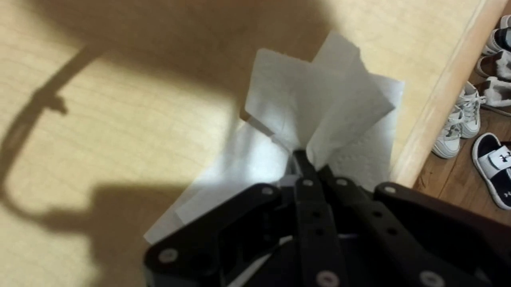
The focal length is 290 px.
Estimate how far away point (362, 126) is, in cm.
15.5
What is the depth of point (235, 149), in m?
0.175
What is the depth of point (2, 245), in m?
0.165
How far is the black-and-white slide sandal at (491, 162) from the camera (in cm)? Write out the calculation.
Actual size ≈ 22.2 cm
Edges: (491, 133), (491, 195)
Size in the image = 195 - 133 = 62 px
Distance = focal length × actual size / size in the image = 290 × 22.2 / 62 = 103.8 cm
